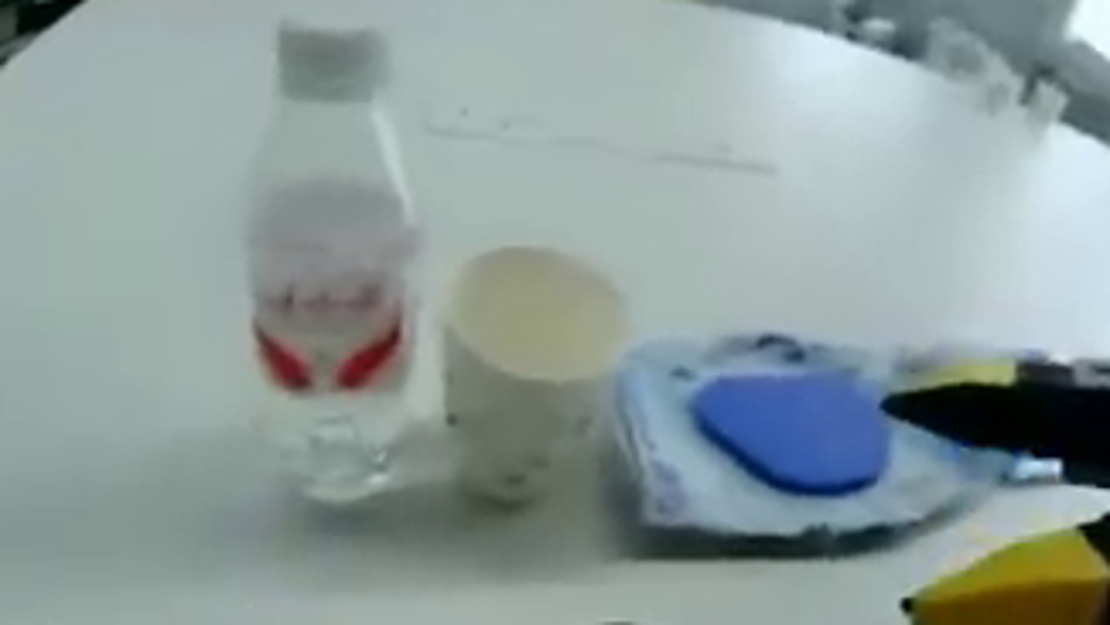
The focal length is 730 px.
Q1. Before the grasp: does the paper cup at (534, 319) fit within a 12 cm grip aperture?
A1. yes

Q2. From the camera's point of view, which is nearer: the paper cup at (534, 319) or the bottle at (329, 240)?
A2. the bottle

